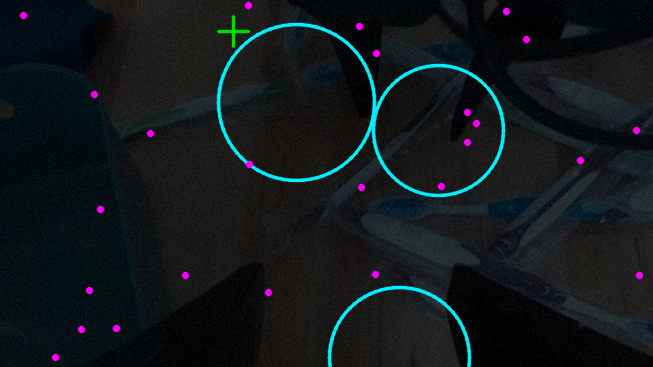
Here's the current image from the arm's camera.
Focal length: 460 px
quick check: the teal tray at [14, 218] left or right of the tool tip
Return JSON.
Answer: {"estimate": "left"}
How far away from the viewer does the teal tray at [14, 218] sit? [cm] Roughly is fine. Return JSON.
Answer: {"estimate_cm": 25}
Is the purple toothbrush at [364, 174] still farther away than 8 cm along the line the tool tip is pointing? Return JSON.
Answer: {"estimate": true}
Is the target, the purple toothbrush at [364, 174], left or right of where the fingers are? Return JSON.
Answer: {"estimate": "right"}
